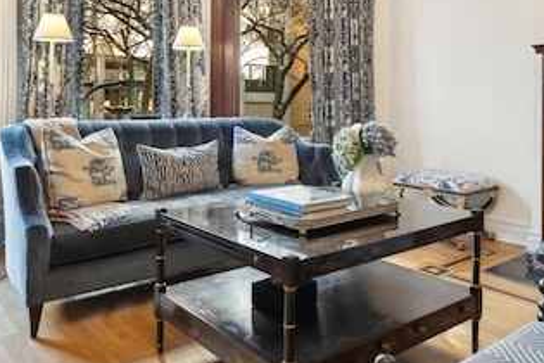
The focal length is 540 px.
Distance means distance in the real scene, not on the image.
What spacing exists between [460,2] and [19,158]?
3201 mm

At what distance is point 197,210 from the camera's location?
2.19 m

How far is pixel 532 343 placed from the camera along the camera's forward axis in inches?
48.0

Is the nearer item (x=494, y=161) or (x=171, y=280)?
(x=171, y=280)

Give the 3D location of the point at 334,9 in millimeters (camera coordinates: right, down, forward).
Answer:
(515, -1431, 4343)

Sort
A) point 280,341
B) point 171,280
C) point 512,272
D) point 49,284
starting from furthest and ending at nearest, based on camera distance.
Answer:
1. point 512,272
2. point 171,280
3. point 49,284
4. point 280,341

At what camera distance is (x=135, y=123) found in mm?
3287

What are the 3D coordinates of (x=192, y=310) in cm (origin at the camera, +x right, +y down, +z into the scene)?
(-28, 45, 199)

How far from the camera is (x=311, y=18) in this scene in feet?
14.4

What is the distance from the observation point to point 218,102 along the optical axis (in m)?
4.74

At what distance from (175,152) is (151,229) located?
660 mm

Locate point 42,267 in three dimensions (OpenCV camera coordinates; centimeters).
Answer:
(-95, 34, 226)

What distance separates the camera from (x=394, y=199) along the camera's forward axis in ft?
7.35

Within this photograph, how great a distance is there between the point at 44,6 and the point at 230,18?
167cm

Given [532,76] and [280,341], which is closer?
[280,341]

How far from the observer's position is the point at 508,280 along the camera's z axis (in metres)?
3.10

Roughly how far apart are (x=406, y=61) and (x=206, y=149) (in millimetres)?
2019

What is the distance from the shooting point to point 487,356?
1141mm

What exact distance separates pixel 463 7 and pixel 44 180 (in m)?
3.13

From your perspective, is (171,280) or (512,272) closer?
(171,280)

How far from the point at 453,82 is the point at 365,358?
283cm

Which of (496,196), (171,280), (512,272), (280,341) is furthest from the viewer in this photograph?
(496,196)

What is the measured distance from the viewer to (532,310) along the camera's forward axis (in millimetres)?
2688
